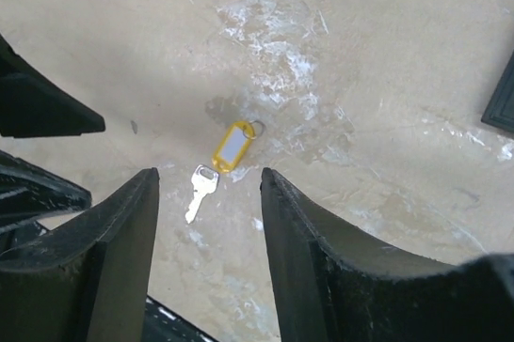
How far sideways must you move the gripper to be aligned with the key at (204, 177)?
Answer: Left 3 mm.
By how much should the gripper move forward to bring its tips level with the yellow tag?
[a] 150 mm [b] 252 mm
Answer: [a] 150 mm
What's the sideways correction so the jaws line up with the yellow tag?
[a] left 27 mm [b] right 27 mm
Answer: [b] right 27 mm
